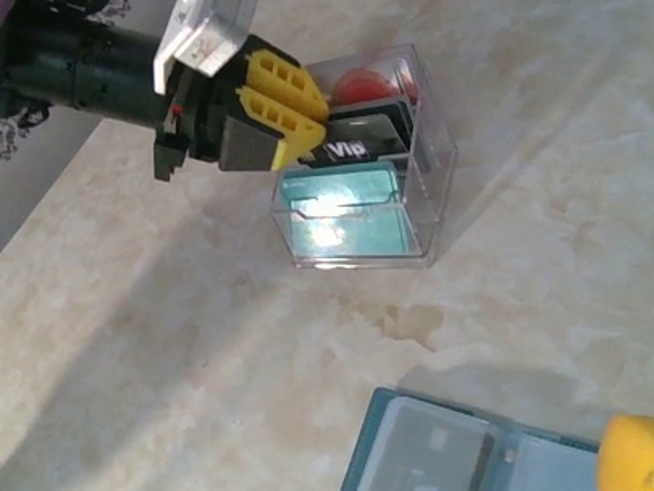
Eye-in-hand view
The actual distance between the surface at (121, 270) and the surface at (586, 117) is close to 39.3 centimetres.
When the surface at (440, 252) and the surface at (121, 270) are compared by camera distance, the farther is the surface at (121, 270).
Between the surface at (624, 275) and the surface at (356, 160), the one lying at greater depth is the surface at (356, 160).
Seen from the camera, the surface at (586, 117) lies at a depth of 40.2 centimetres.
